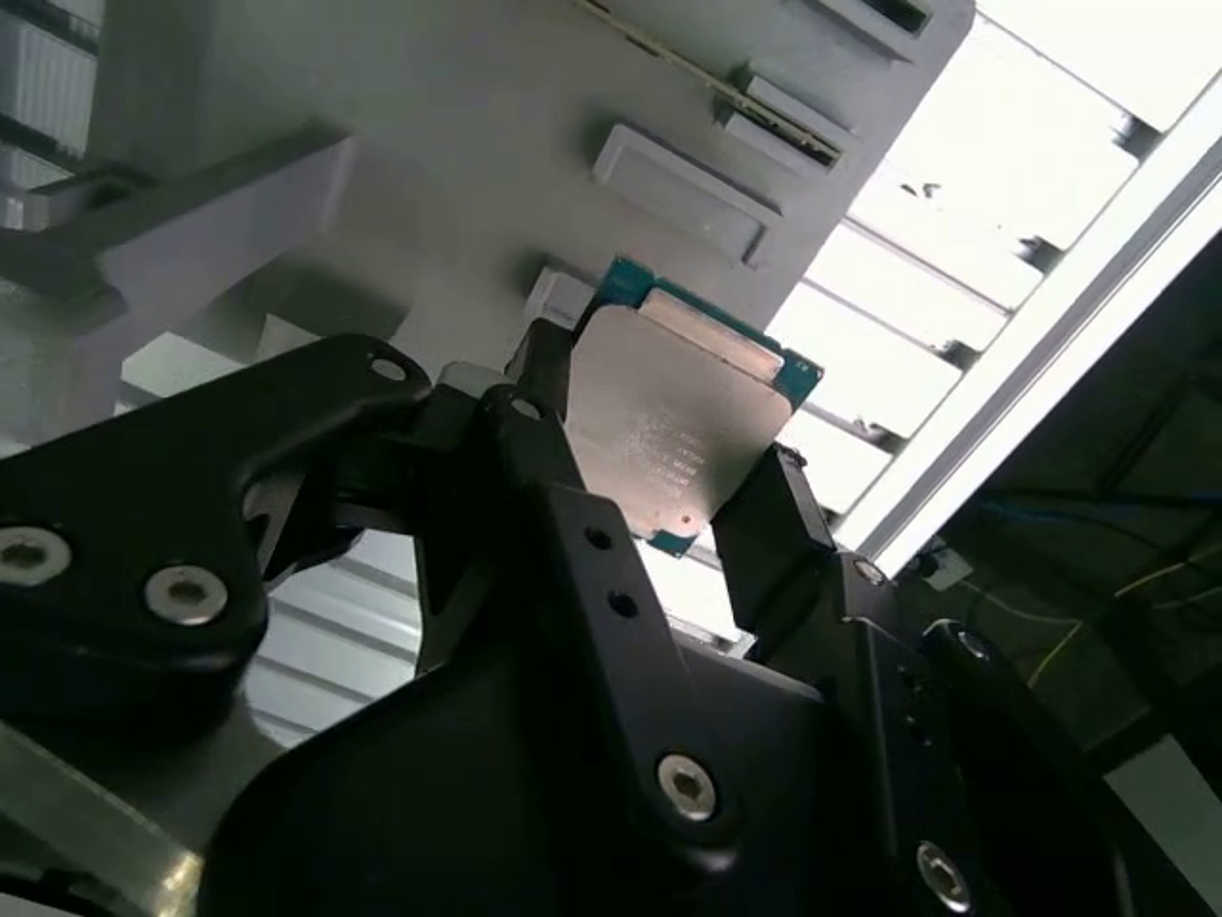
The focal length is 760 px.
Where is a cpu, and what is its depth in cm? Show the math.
Location: (684, 426)
Edges: (561, 346), (752, 467)
Size in pixels = sqrt((752 - 561)^2 + (467 - 346)^2) = 226 px
Actual size ≈ 4.4 cm
Distance = focal length * actual size / size in pixels = 760 * 4.4 / 226 = 14.8 cm
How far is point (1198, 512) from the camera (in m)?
1.226
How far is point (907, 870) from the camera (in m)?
0.064
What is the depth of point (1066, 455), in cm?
116.6
